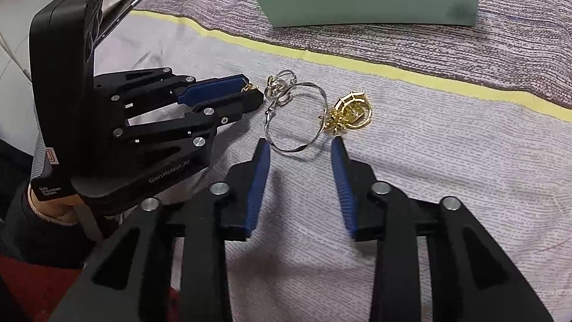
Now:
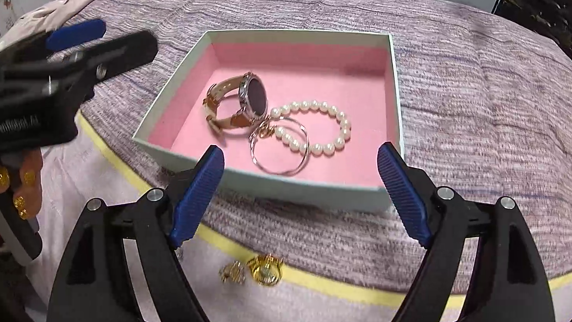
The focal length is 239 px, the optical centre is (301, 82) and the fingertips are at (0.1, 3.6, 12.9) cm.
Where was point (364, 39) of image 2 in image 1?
out of view
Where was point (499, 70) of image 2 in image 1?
out of view
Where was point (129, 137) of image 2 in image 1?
[238, 17]
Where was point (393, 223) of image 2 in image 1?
[484, 35]
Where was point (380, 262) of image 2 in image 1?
[482, 62]
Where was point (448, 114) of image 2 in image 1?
out of view
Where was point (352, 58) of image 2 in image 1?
out of view
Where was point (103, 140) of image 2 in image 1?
[208, 29]
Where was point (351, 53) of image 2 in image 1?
out of view
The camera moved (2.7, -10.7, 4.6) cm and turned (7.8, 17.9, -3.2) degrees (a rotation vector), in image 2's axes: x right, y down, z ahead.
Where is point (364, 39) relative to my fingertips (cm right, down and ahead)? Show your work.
Match in image 1: out of view, so can't triangulate
Depth ≈ 21.7 cm
Right of the camera ≈ 5.9 cm
Down from the camera ≈ -4.0 cm
From the fingertips = (right, down, depth) − fingertips = (5.9, -4.0, 21.7) − (0.1, 3.6, 12.9) = (5.8, -7.6, 8.8) cm
Between the fingers? no
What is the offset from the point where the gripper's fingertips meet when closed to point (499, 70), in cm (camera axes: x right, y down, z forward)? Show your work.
Match in image 1: out of view, so can't triangulate
Depth ≈ 21.7 cm
Right of the camera ≈ 24.3 cm
Down from the camera ≈ -1.4 cm
From the fingertips = (right, down, depth) − fingertips = (24.3, -1.4, 21.7) − (0.1, 3.6, 12.9) = (24.2, -5.0, 8.8) cm
Between the fingers? no
